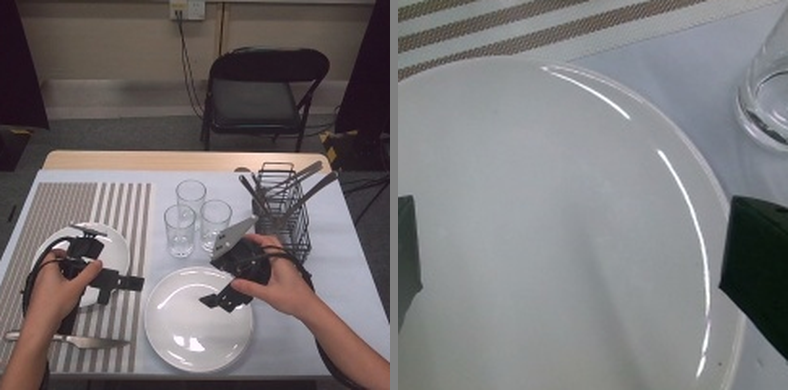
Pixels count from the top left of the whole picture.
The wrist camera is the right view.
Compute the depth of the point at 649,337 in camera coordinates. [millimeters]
175 millimeters, roughly.
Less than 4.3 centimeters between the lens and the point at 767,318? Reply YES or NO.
NO
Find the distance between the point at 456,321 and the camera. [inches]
Looks like 6.9 inches.
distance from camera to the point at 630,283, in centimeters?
I'd estimate 18.4 centimeters.
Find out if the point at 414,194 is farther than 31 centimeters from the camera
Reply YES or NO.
NO
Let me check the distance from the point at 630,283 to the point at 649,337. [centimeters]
Somewhere around 2.3 centimeters.
